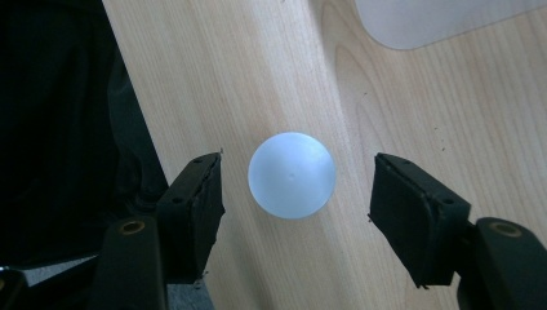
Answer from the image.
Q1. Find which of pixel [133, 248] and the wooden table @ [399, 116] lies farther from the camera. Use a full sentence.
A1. Ranking pixel [133, 248] and the wooden table @ [399, 116] by depth, the farther comes out as the wooden table @ [399, 116].

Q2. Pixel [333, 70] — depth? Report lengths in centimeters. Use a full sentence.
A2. Pixel [333, 70] lies at roughly 17.7cm from the camera.

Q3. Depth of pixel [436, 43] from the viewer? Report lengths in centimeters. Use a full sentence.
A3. Pixel [436, 43] is at a depth of 17.5cm.

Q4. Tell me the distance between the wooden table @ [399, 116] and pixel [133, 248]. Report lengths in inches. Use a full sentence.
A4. Taking depth into account, the wooden table @ [399, 116] and pixel [133, 248] are 6.6in apart.

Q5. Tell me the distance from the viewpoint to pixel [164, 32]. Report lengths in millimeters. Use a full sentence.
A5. In this image, the depth of pixel [164, 32] is roughly 179mm.

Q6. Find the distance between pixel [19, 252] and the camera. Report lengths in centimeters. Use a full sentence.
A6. Looking through the camera, pixel [19, 252] is about 27.3cm away.

